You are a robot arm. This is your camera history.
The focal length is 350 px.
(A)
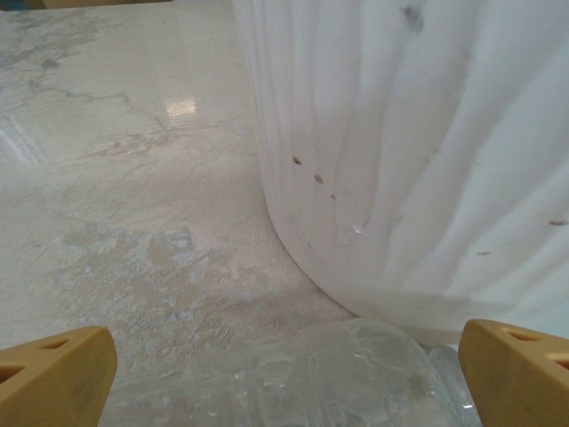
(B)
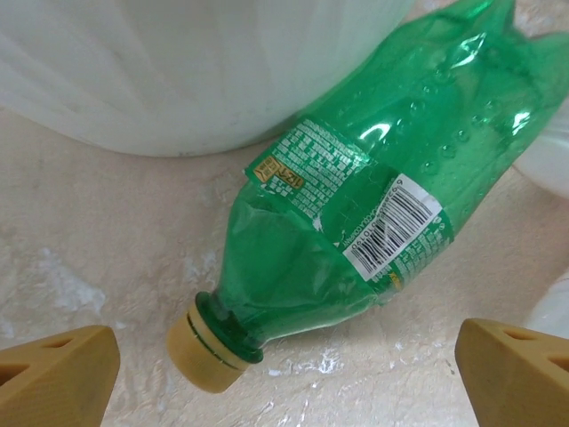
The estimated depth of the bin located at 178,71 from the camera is 74 mm.
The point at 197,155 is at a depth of 145 mm.
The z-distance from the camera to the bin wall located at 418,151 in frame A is 76 mm.
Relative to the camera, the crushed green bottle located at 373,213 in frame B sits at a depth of 105 mm.
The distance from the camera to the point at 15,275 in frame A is 182 mm.
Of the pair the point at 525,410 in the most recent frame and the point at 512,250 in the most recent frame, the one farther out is the point at 512,250 in the most recent frame.
